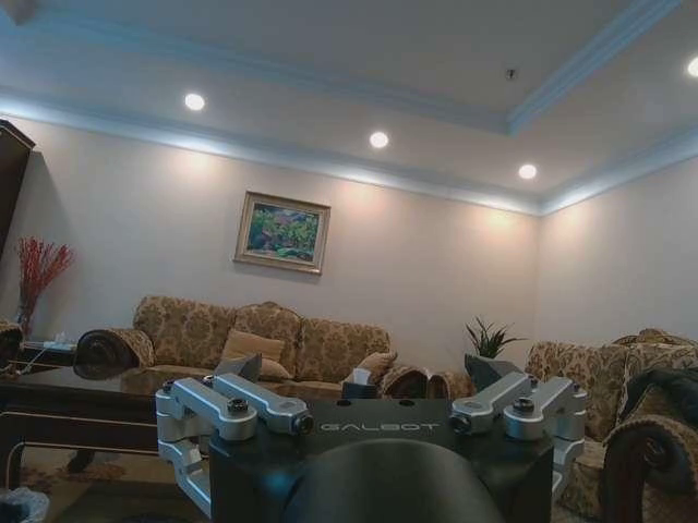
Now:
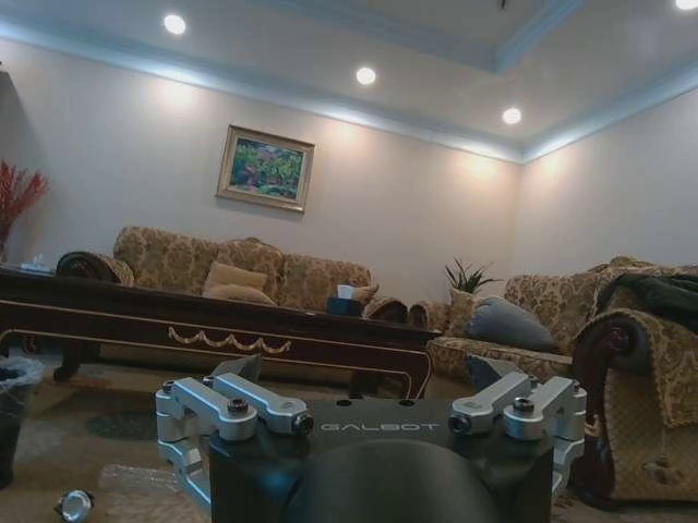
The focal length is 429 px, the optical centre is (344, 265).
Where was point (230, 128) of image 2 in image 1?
[247, 194]
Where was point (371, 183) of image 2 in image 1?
[387, 242]
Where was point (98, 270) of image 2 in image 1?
[116, 347]
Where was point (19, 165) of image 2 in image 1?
[46, 238]
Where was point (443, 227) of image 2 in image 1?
[462, 283]
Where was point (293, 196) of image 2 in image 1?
[310, 258]
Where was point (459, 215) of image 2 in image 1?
[478, 270]
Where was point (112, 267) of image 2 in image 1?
[131, 343]
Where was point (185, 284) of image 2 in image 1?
[203, 354]
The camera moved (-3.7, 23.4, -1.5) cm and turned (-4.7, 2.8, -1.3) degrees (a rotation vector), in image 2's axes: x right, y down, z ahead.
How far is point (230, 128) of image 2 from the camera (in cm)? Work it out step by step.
Same point in image 1: (247, 194)
Lens distortion: small
Corrected for the turn = (247, 194) rotated by (4.7, -2.8, 1.3) degrees = (225, 154)
Shift in y = 154 - 128 = 26 px
Pixels from centre = 154 - 265 = -111 px
Depth = (focal length × move down - pixels from centre × move ahead) / shift = (429 × 23.4 - (-111) × (-1.5)) / 26 = (10038.6 - 166.5) / 26 = 9872.1 / 26 = 379.7 cm
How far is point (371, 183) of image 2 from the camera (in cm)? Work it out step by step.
Same point in image 1: (387, 242)
Lens distortion: small
Corrected for the turn = (387, 242) rotated by (4.7, -2.8, 1.3) degrees = (367, 207)
Shift in y = 207 - 183 = 24 px
Pixels from centre = 207 - 265 = -58 px
Depth = (focal length × move down - pixels from centre × move ahead) / shift = (429 × 23.4 - (-58) × (-1.5)) / 24 = (10038.6 - 87) / 24 = 9951.6 / 24 = 414.7 cm
